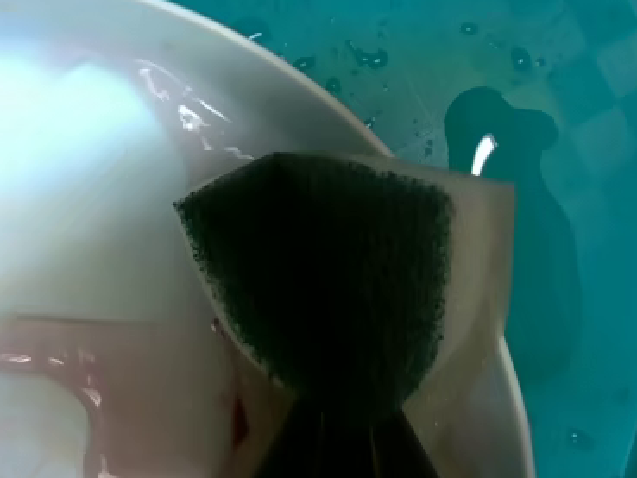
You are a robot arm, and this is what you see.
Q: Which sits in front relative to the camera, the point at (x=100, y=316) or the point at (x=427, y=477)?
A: the point at (x=427, y=477)
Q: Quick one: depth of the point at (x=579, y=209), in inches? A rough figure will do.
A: 5 inches
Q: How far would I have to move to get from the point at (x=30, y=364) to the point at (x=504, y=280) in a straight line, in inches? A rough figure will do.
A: 4 inches
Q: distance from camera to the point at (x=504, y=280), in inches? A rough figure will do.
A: 4 inches
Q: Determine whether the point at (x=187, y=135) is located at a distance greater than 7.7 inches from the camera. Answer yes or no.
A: no
